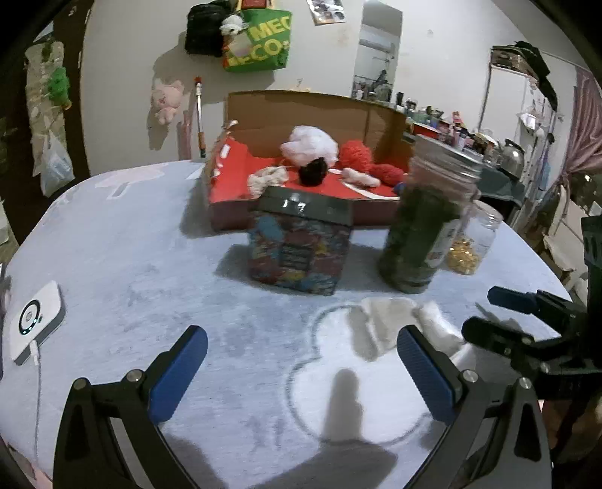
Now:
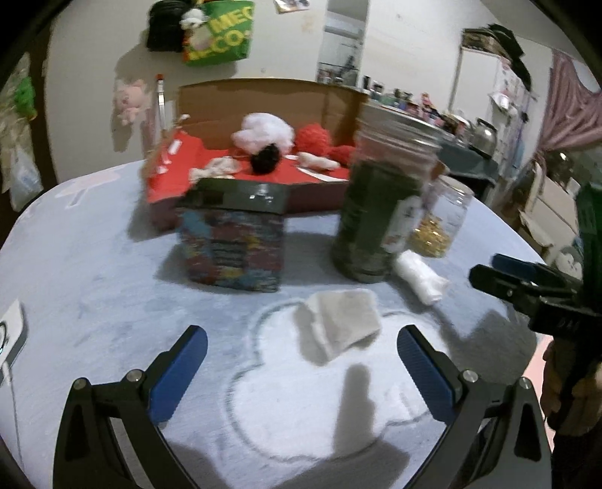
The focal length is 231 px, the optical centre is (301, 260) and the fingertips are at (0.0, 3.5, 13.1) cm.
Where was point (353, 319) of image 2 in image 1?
[399, 322]
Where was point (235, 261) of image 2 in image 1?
[300, 264]
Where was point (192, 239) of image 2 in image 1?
[262, 241]
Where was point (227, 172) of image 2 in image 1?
[281, 181]
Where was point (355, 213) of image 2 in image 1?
[406, 230]
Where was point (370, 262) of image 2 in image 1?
[414, 274]
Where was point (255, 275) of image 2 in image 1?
[315, 279]
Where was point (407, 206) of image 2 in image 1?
[450, 228]
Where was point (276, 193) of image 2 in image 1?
[342, 207]
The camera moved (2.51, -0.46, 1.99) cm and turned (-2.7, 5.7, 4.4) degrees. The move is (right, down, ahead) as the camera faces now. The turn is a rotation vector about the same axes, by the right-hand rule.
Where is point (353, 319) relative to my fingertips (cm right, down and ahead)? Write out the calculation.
Match in image 1: (399, 322)
Lens distortion: too large to triangulate
Depth by eye ≈ 13.7 cm
Right of the camera ≈ 3.2 cm
Down from the camera ≈ 3.6 cm
From the fingertips = (right, down, depth) − fingertips = (3.2, 3.6, 13.7) − (0.0, 3.5, 13.1) = (3.2, 0.1, 0.6) cm
Is that point where the fingertips would close? maybe
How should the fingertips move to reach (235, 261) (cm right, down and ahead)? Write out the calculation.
Match in image 1: (300, 264)
Lens distortion: small
With the camera's turn undone = (300, 264) rotated by (2.7, -5.7, -4.4) degrees = (277, 254)
Shift in x = 277 − 235 = 42 px
Pixels from centre = 277 − 301 = -24 px
Depth = (focal length × move right − pixels from centre × move ahead) / shift = (231 × 2.51 − (-24) × 1.99) / 42 = (579.81 − (-47.76)) / 42 = 627.57 / 42 = 14.9 cm
Right of the camera = (x − centre x) × depth / focal length = (235 − 301) × 14.9 / 231 = -4.3 cm
Down from the camera = (y − centre y) × depth / focal length = (261 − 260) × 14.9 / 231 = 0.1 cm
From the fingertips = (right, down, depth) − fingertips = (-4.3, 0.1, 14.9) − (0.0, 3.5, 13.1) = (-4.3, -3.4, 1.8) cm
Is that point where the fingertips would close? no
